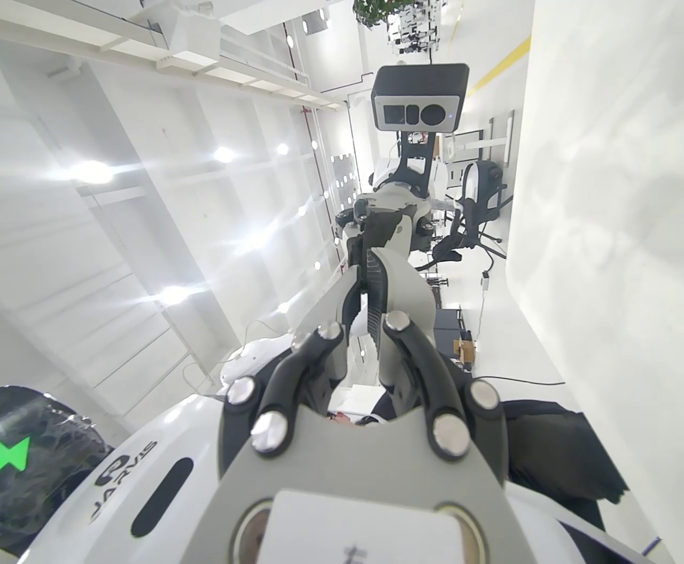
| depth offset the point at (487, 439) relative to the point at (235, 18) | -4.08 metres |
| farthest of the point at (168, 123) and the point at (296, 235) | The point at (296, 235) |
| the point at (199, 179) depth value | 4.12 metres |
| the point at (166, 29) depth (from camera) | 3.65 metres |
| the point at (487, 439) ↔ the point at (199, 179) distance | 5.19 metres |
